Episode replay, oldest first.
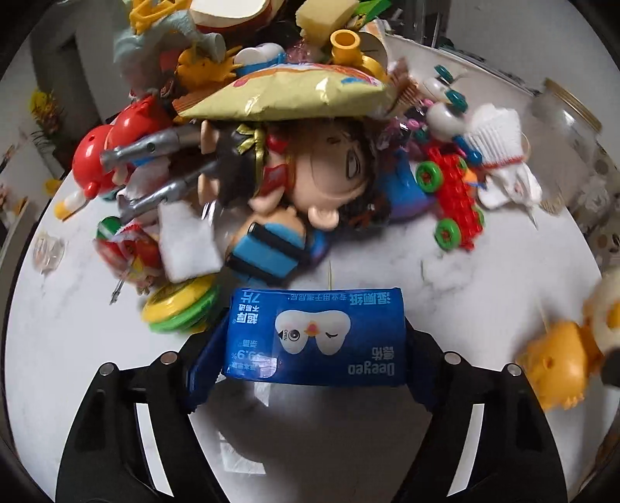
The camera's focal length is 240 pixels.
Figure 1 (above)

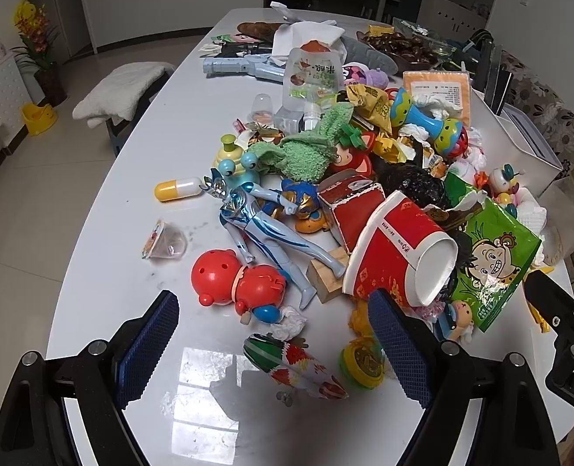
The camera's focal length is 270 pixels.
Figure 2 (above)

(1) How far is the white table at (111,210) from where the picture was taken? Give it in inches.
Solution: 11.6 in
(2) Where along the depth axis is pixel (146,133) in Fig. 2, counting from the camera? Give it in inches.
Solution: 15.1 in
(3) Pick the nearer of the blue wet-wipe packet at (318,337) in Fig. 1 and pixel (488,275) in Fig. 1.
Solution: The blue wet-wipe packet at (318,337) in Fig. 1
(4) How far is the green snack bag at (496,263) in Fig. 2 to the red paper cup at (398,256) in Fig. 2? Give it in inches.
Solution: 5.7 in
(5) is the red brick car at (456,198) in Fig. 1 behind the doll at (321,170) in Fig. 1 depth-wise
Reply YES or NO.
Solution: YES
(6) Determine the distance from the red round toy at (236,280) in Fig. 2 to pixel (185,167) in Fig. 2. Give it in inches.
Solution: 8.1 in
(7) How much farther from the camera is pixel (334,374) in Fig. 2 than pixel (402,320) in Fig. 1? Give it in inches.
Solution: 5.2 in
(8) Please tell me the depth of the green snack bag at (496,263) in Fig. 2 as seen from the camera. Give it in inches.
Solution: 8.4 in
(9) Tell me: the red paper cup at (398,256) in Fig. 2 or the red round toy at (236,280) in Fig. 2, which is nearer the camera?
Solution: The red paper cup
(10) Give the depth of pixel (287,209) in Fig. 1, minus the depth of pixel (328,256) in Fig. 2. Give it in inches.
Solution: -4.6 in
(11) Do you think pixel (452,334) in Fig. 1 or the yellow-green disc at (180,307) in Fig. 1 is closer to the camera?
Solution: The yellow-green disc at (180,307) in Fig. 1
